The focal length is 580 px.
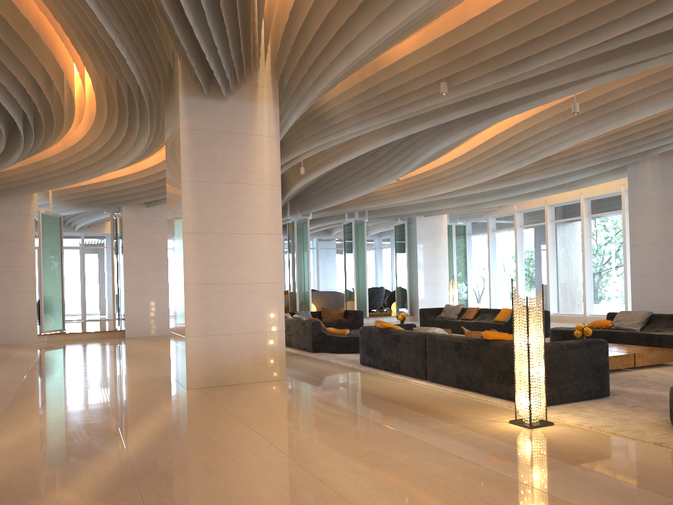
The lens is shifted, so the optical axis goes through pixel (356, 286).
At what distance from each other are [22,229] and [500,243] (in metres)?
14.3

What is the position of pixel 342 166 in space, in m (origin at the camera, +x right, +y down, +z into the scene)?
(-0.33, -2.84, 13.79)

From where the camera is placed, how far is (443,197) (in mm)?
15711

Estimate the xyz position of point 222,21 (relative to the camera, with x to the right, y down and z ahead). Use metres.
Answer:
(-1.45, -2.85, 6.29)

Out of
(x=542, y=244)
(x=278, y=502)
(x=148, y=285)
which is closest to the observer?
(x=278, y=502)

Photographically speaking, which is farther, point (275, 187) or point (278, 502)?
point (275, 187)

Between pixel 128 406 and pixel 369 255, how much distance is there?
21796mm

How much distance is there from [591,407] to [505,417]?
0.87 meters

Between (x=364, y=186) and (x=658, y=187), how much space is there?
6400mm

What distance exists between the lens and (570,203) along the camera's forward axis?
1691 cm

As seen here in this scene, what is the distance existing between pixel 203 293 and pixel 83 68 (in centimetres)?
370

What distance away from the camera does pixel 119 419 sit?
5.40m

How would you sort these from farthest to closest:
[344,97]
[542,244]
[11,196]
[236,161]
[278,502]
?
[542,244]
[11,196]
[344,97]
[236,161]
[278,502]

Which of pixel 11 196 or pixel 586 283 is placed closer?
pixel 11 196

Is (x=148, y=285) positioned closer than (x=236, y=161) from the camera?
No

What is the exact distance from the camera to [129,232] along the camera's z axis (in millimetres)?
15697

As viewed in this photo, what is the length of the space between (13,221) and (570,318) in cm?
1521

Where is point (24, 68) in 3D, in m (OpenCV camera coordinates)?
(-3.99, -2.62, 7.01)

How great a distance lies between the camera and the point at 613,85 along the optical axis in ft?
26.8

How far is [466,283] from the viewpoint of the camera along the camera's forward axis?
69.1 ft

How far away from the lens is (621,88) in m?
8.22

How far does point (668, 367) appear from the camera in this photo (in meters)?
7.59

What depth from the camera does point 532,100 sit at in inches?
306
